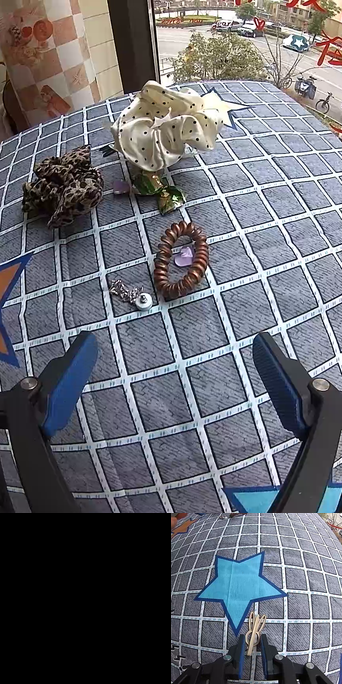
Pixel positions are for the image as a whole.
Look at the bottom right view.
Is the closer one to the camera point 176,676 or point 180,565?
point 176,676

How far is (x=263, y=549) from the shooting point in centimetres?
17.1

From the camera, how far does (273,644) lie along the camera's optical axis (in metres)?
0.12

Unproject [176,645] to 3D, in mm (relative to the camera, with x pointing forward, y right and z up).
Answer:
(118, -131, -72)

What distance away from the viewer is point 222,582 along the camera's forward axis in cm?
15.1

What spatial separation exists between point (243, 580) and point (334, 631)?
0.535 feet

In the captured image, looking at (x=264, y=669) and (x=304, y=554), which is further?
(x=304, y=554)

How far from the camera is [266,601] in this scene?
5.50 inches

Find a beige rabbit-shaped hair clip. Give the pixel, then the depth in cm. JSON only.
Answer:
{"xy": [255, 630], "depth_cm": 12.7}

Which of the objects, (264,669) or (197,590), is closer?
(264,669)

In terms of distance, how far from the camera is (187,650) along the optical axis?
116mm

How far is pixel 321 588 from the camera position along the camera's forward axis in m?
0.15

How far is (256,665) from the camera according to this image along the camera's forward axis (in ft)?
0.37

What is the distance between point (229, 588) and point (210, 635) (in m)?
0.07

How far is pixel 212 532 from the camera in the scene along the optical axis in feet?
0.65

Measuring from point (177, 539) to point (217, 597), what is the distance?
0.863 feet

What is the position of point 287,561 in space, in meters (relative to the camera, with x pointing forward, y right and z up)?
(0.161, 0.053, 0.063)

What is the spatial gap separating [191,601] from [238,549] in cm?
12.1
